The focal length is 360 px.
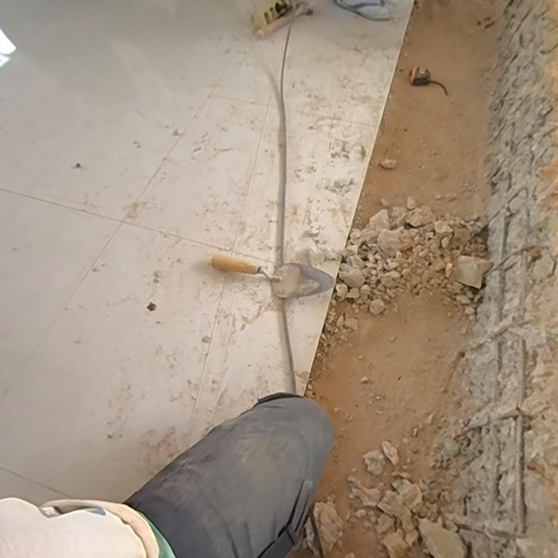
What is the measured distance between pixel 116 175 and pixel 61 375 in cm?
58.6

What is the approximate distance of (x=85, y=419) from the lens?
0.744 meters

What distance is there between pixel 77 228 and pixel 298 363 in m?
0.744

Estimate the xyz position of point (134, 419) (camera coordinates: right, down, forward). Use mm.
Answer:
(-297, 288, 744)

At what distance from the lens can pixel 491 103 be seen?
1.221 metres

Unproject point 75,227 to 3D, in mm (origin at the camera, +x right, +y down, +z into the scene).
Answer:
(-588, -148, 1036)

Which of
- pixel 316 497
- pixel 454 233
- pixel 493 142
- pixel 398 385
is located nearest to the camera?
pixel 316 497

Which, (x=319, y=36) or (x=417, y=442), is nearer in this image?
(x=417, y=442)

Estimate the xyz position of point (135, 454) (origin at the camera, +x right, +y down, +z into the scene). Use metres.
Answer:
(-0.280, 0.341, 0.706)

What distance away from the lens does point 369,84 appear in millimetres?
1272

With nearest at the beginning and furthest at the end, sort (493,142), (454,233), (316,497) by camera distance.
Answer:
1. (316,497)
2. (454,233)
3. (493,142)

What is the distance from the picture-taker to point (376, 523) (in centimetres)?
66.6

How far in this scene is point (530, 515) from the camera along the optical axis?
520mm

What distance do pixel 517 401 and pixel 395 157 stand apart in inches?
30.66

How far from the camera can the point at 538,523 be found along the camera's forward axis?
50.7cm

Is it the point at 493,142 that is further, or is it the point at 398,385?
the point at 493,142

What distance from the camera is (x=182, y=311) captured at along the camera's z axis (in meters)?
0.855

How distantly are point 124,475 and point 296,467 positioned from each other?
37.1 centimetres

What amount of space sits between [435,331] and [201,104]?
101.0 cm

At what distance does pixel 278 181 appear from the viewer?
105.4cm

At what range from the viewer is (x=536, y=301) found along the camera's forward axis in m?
0.672

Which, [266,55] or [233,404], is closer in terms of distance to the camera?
[233,404]

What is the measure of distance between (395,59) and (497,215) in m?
0.808
